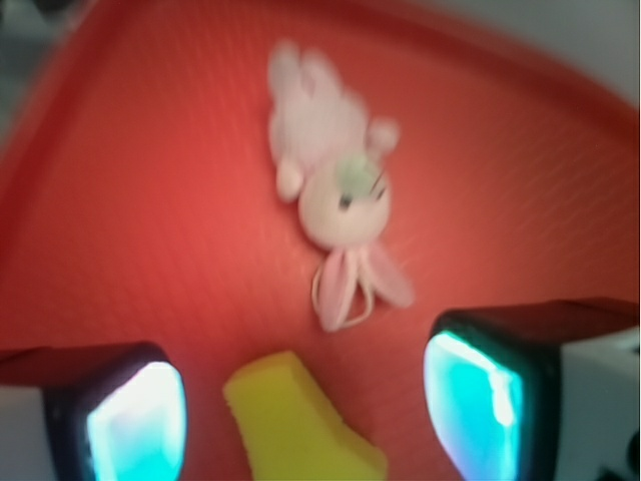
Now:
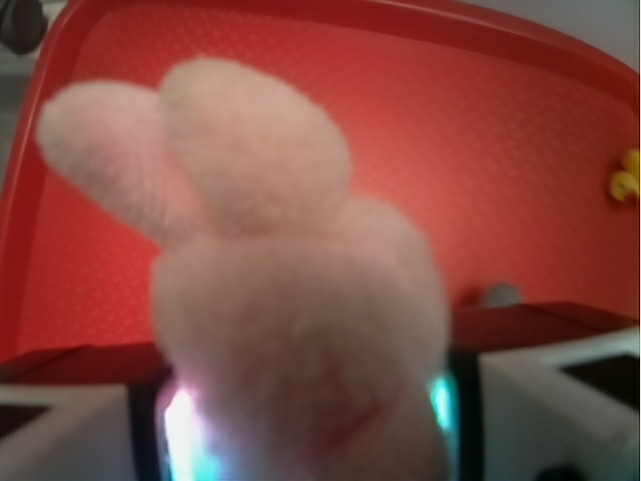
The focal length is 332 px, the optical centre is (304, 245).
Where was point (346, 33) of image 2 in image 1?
[453, 62]
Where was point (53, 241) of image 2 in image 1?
[48, 243]
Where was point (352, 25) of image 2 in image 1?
[461, 55]
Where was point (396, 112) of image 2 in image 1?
[501, 161]
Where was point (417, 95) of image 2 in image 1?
[524, 146]
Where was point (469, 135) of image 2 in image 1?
[574, 202]
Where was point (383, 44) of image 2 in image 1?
[492, 83]
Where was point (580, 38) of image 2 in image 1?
out of view
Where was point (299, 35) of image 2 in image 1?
[401, 53]
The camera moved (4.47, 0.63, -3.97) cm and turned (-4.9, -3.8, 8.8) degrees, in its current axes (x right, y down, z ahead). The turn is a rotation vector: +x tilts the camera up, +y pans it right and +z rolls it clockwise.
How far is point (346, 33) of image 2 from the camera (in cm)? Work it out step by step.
Same point in image 1: (453, 62)
Lens distortion: too large to triangulate
Depth by eye: about 18.6 cm
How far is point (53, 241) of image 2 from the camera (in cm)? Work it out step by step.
Same point in image 1: (48, 243)
Lens distortion: too large to triangulate
Depth by eye: about 19.2 cm
